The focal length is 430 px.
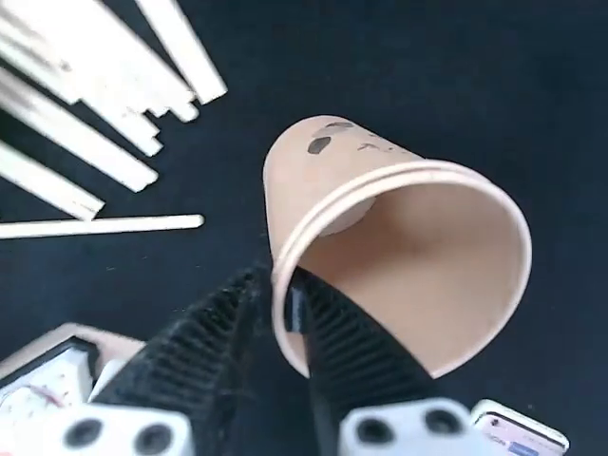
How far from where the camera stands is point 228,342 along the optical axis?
0.330ft

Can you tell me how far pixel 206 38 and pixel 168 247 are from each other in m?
0.10

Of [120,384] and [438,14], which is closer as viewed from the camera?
[120,384]

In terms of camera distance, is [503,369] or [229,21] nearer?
[229,21]

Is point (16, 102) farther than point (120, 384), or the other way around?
point (16, 102)

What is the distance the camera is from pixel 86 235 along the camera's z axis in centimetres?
21.3

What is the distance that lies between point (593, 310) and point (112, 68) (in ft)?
1.01

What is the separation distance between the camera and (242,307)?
11.3 cm

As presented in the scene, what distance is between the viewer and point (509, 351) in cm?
27.2

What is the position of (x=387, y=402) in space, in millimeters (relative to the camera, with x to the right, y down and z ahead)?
(18, 36, 86)

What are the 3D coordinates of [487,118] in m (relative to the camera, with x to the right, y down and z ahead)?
(0.100, -0.055, 0.230)

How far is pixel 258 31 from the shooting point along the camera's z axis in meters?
0.20

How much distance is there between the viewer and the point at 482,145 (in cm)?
23.3

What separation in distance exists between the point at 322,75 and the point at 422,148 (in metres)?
0.07

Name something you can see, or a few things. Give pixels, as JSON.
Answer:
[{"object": "cup", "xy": [399, 257]}]

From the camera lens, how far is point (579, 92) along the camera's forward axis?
9.33 inches

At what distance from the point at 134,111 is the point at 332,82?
0.09m

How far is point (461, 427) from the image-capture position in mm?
77
